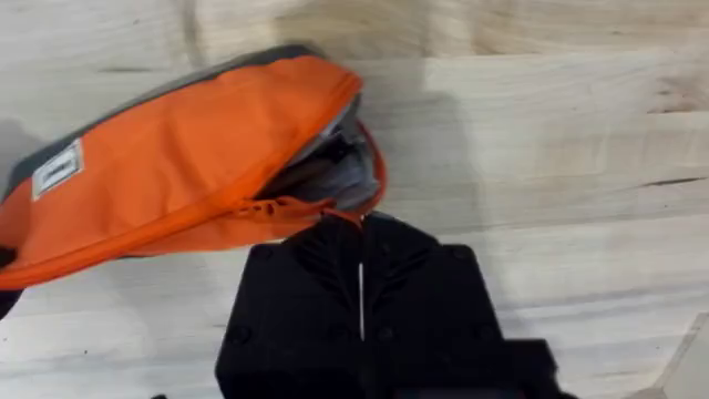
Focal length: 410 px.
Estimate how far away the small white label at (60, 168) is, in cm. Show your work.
True size ≈ 3.5 cm
Edge pixels: (33, 189), (81, 153)
Apparent size = √((81 - 33)² + (189 - 153)²) = 60 px
Distance = focal length · true size / apparent size = 410 · 3.5 / 60 = 23.9 cm
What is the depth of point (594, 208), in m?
0.327
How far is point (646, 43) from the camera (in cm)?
27.0
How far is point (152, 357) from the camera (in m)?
0.350
